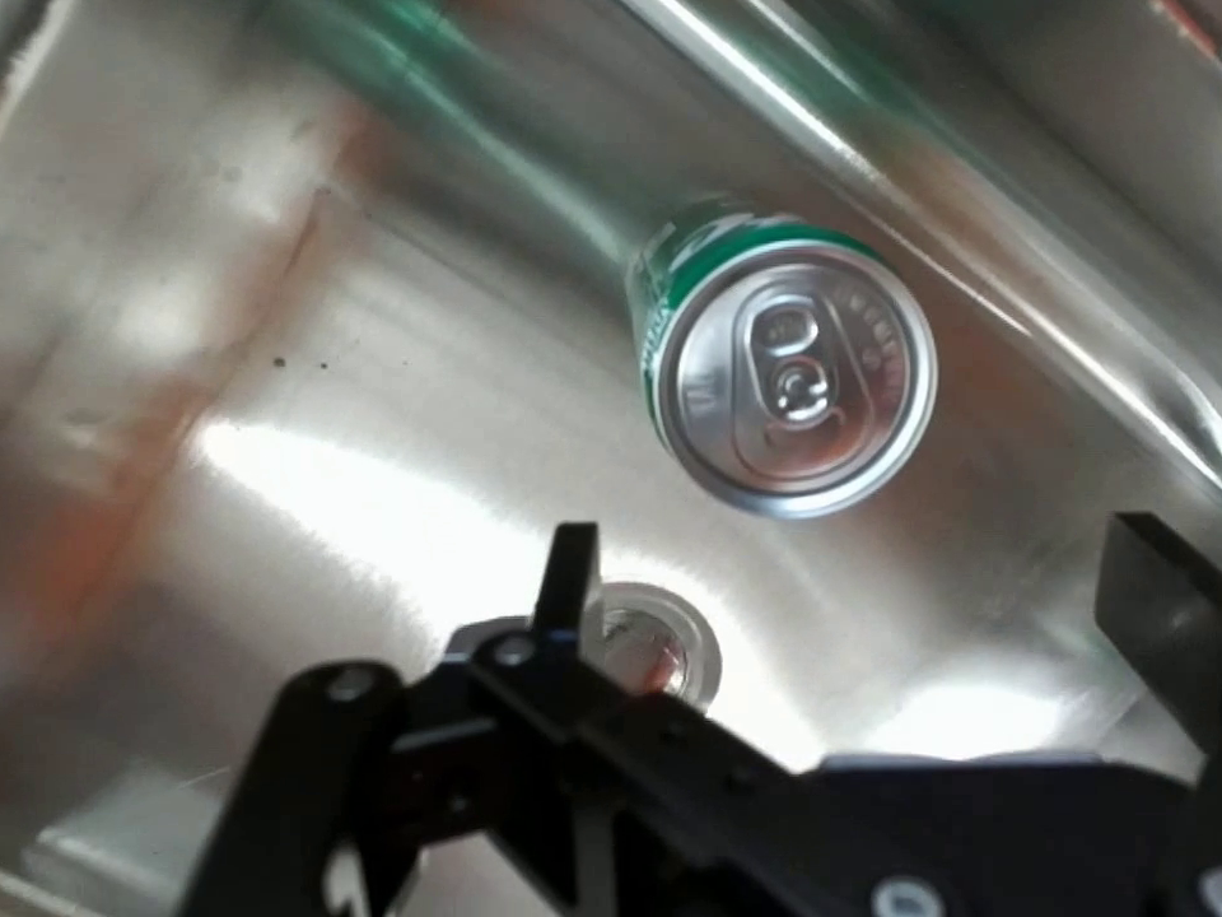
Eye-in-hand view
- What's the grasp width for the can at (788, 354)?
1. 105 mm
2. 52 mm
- 2
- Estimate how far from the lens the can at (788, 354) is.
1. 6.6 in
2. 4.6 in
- 1
